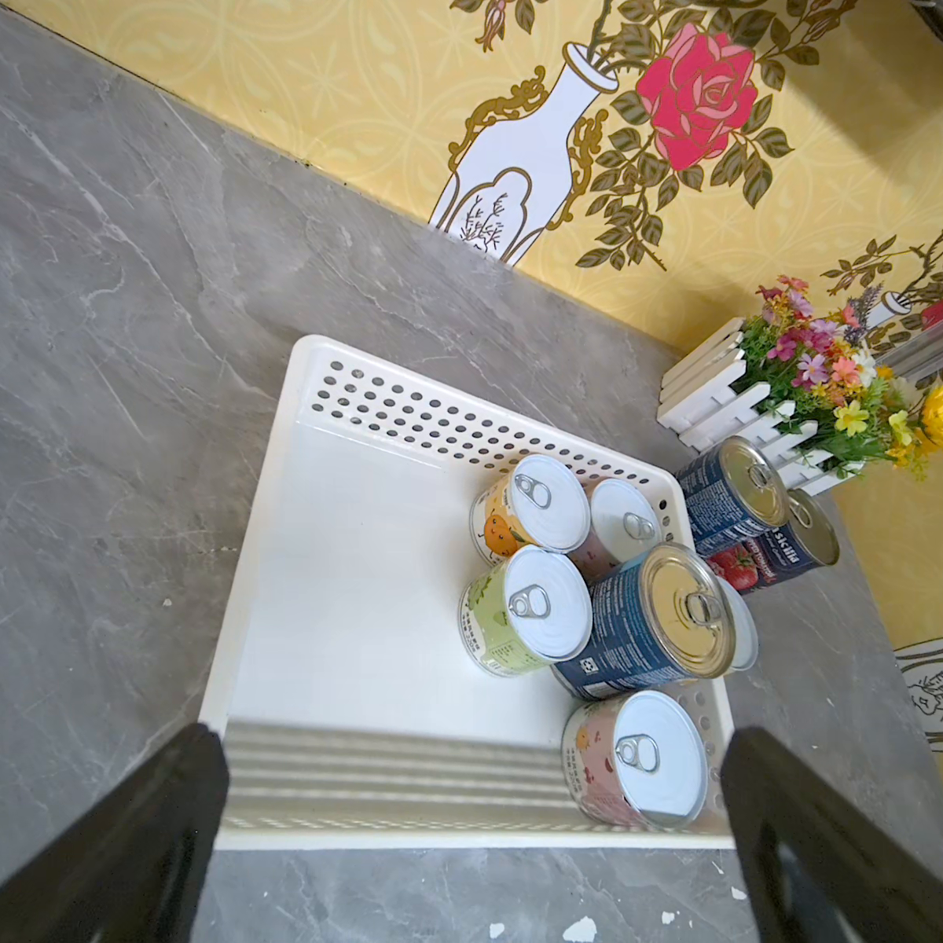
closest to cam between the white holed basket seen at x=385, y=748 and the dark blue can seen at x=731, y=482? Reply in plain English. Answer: That would be the white holed basket.
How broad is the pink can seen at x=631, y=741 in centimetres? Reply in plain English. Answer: It's about 9.6 centimeters across.
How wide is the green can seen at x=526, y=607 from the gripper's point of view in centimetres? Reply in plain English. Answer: Something like 9.6 centimeters.
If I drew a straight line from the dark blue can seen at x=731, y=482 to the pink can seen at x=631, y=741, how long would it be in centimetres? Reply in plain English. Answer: approx 22.9 centimeters
